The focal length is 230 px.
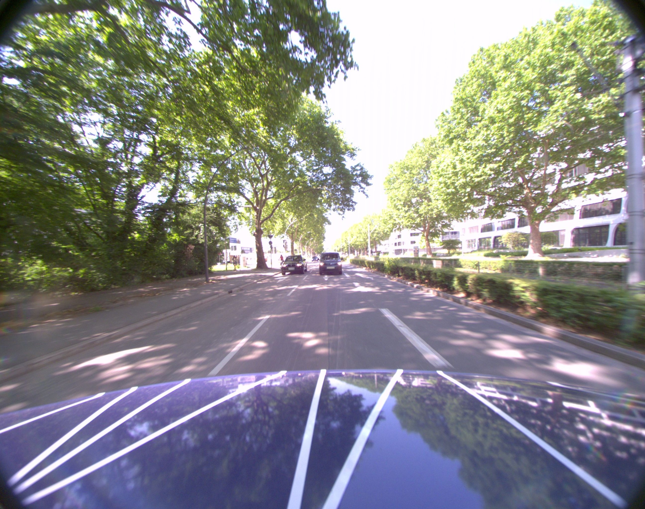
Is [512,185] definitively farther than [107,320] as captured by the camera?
Yes

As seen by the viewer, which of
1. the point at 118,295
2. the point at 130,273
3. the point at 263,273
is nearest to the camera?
the point at 118,295

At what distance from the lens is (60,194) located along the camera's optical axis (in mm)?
8966

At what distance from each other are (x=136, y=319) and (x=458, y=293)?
9976mm

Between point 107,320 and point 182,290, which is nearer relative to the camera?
point 107,320

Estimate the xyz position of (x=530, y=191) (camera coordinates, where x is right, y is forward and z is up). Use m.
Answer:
(22.81, 24.94, 7.16)

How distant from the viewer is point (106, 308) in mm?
7572

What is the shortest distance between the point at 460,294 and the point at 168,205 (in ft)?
45.5

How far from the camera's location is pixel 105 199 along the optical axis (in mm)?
11135

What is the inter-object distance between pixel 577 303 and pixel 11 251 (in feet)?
53.2

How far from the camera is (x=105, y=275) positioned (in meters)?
10.7

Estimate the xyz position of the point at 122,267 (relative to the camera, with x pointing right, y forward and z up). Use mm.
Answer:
(-10611, 11914, -537)

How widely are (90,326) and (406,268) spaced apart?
12.7m

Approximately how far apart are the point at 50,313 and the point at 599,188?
3448 centimetres

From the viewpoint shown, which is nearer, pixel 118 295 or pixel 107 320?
pixel 107 320

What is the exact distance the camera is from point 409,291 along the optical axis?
9712mm

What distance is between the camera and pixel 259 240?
25911 millimetres

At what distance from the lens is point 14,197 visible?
7.39 metres

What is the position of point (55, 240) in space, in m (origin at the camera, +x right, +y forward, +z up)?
(-10.51, 8.89, 0.64)

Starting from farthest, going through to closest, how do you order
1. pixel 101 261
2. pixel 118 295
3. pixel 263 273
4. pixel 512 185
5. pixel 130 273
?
pixel 512 185 > pixel 263 273 > pixel 130 273 > pixel 101 261 > pixel 118 295

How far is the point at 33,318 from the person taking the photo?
6.50 meters

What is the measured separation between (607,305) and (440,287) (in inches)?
216

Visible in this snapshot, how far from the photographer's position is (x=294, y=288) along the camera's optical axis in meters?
11.7
